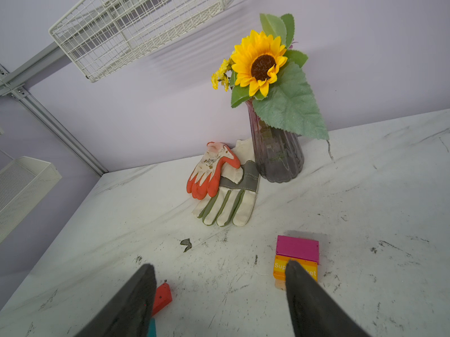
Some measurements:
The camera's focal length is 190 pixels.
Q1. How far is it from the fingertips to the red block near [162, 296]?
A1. 31.1 centimeters

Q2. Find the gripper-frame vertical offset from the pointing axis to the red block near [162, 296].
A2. 26.2 centimeters down

